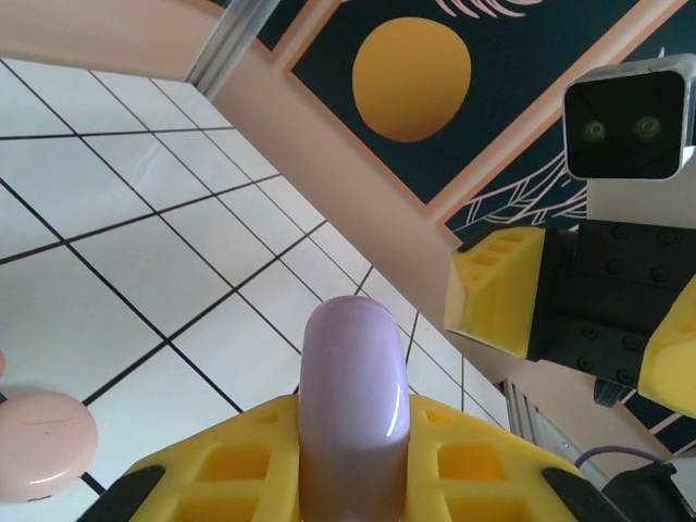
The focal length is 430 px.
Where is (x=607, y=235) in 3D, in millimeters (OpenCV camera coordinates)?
(112, -12, 183)

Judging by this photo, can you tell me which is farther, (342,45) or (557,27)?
(342,45)

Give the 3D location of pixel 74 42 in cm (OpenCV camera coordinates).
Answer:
(-30.2, -24.5, 47.3)

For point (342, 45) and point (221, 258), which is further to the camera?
point (342, 45)

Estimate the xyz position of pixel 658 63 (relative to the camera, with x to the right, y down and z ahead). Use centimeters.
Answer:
(11.4, -7.3, 15.6)

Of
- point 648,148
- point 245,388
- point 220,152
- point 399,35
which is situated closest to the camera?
point 648,148

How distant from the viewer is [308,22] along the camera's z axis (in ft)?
2.159

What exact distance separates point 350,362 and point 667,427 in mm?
854

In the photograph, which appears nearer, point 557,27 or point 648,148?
point 648,148

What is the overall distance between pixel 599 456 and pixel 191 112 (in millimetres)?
872

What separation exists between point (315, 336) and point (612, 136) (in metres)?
0.156

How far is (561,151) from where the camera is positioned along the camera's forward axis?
0.625 metres

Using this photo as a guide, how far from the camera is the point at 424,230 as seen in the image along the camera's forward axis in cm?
70.9

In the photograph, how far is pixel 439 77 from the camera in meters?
0.636

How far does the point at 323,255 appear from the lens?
57.4cm

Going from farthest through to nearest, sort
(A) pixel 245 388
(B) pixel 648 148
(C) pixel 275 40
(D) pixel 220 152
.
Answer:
(C) pixel 275 40, (D) pixel 220 152, (A) pixel 245 388, (B) pixel 648 148

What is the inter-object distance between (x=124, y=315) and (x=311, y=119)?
0.498 meters

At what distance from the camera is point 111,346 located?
27.2 cm

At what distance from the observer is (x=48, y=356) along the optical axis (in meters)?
0.241

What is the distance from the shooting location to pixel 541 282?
190 mm

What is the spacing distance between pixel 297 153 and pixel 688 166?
2.012ft

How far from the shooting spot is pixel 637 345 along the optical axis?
0.176m

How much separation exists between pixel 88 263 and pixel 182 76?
1.611 feet
